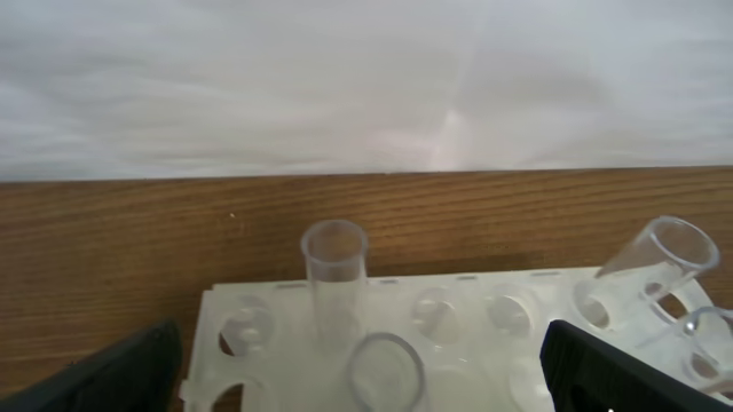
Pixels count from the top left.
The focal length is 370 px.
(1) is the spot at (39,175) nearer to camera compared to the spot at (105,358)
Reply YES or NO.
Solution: NO
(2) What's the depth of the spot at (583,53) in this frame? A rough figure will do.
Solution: I'd estimate 24 centimetres.
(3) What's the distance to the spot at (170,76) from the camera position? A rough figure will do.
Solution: About 22 centimetres.
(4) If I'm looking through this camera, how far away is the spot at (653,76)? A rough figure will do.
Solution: 26 centimetres, roughly.
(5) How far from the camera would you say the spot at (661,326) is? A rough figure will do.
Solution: Around 13 centimetres.
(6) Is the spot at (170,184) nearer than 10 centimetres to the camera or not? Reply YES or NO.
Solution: NO
